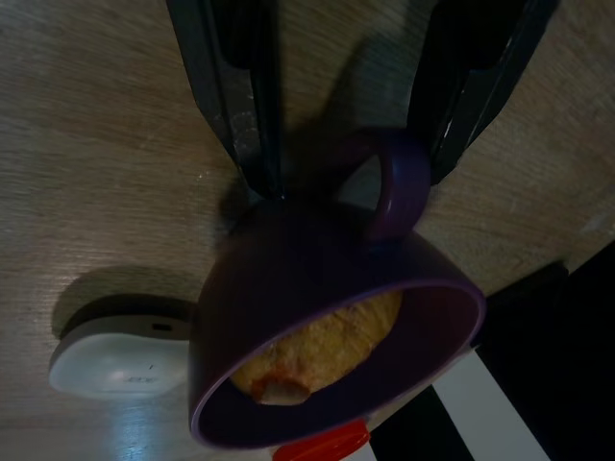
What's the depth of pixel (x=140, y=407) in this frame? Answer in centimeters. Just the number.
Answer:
24.7
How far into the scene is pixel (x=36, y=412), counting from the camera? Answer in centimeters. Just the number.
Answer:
21.1
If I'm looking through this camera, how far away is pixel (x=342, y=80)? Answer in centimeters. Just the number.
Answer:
12.8
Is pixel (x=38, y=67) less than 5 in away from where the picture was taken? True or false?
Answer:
True.
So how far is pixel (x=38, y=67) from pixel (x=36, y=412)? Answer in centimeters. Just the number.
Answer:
20.3
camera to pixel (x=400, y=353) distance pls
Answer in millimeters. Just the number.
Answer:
158
